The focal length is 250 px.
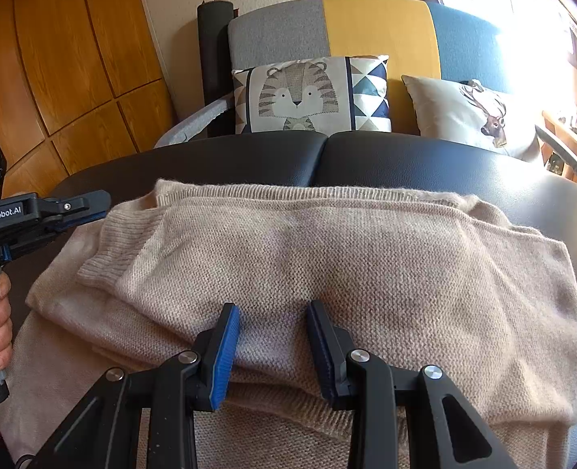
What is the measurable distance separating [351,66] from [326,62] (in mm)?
76

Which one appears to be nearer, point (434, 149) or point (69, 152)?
point (434, 149)

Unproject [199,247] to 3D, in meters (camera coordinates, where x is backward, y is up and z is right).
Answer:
(-0.150, -0.008, -0.056)

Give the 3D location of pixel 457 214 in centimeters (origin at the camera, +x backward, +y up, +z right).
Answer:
(-14.3, 1.5, 11.6)

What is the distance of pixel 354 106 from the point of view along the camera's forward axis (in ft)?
2.068

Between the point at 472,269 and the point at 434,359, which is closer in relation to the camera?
the point at 434,359

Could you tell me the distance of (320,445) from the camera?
84 mm

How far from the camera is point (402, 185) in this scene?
0.752 feet

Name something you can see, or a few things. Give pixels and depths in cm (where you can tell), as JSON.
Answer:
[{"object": "tiger cushion", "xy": [307, 93], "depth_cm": 65.7}, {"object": "ribbed cuff", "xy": [113, 239], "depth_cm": 17.9}, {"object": "black padded table", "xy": [457, 166], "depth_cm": 24.6}, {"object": "sweater", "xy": [315, 259], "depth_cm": 13.2}, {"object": "deer cushion", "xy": [473, 113]}]

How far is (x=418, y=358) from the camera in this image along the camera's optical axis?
0.089 metres

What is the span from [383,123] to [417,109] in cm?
12.3

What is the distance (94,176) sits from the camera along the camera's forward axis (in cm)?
45.6

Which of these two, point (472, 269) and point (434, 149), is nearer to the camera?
point (472, 269)

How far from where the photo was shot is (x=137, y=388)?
0.195 feet

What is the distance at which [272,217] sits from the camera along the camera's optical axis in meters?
0.163

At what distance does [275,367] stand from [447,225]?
13.2 centimetres

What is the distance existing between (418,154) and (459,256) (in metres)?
0.198

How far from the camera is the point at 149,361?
10.8 centimetres
